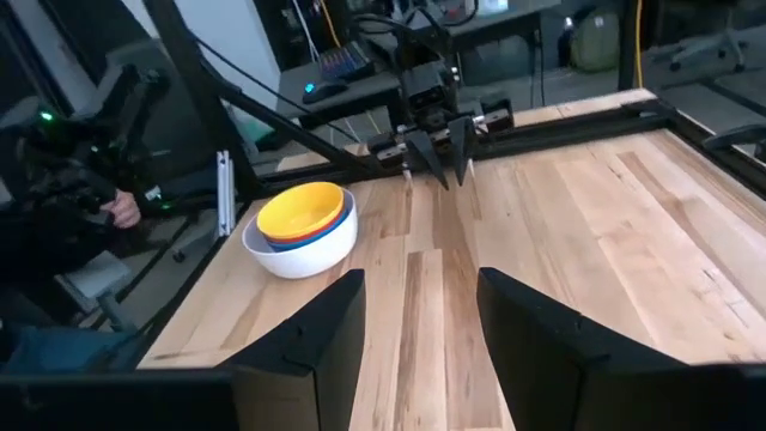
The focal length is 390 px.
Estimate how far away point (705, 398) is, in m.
0.040
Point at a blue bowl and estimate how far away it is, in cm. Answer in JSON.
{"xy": [280, 247], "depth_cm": 49.0}
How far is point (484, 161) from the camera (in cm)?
66.9
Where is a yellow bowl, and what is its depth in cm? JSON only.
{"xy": [306, 205], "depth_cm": 55.6}
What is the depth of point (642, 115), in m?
0.635
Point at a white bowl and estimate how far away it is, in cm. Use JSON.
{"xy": [302, 262], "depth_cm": 48.6}
